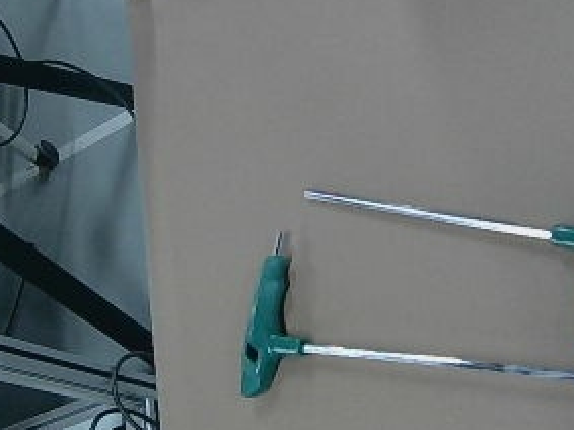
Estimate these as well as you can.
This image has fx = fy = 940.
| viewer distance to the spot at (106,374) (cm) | 141 |
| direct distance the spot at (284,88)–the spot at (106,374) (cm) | 90 |
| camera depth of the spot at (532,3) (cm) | 53 |
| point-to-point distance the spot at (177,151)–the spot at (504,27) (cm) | 24 |
